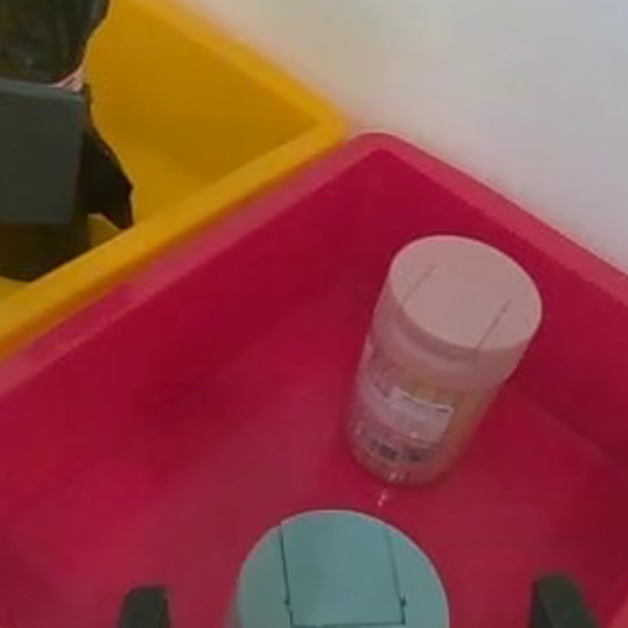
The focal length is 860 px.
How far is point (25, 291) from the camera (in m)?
0.248
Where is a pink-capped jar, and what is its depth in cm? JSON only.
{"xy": [459, 310], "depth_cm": 25.9}
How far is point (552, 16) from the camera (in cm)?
28.6
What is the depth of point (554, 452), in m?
0.334
